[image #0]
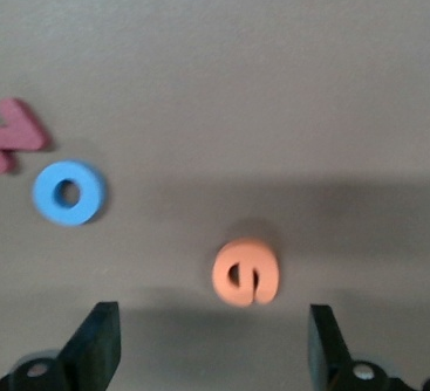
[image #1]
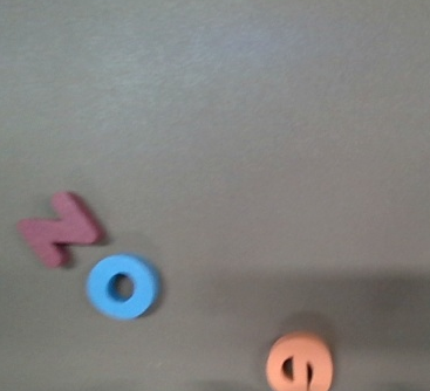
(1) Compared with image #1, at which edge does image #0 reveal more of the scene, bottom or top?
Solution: Bottom.
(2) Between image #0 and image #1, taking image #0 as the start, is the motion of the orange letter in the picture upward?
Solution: No.
